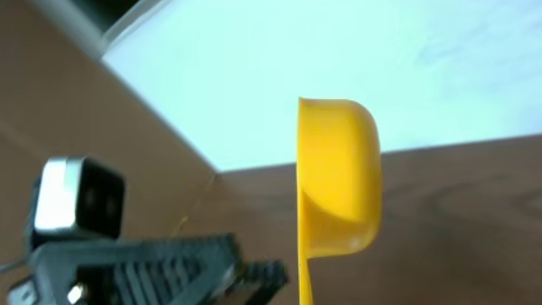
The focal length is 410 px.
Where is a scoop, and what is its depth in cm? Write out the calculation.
Location: (337, 151)
Endpoints: (297, 225), (378, 225)
Span in the image = 378 - 297 = 81 px
Physical span ≈ 2.7 cm
Depth = focal length × physical span / span in the image = 410 × 2.7 / 81 = 13.7 cm
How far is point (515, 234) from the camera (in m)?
0.431
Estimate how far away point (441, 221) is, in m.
0.501
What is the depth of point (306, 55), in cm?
56.3
